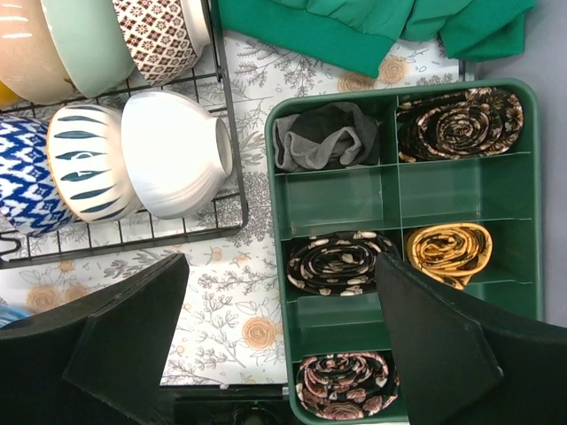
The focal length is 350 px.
Input: What's the camera depth reading for the green compartmented tray at (275, 222)? In millimeters, please.
Output: 310 mm
Input: What's the camera depth reading for the surface at (291, 261)? In millimeters, please.
Output: 333 mm
Input: What's the camera depth reading for the surface at (95, 246)? In millimeters, please.
Output: 403 mm
Input: What's the camera depth reading for the dish rack at (134, 242)? In millimeters, please.
Output: 377 mm
Input: What's the camera depth reading for the surface at (321, 135)? In millimeters, please.
Output: 340 mm
Input: What's the camera depth reading for the surface at (352, 13)? In millimeters, please.
Output: 330 mm
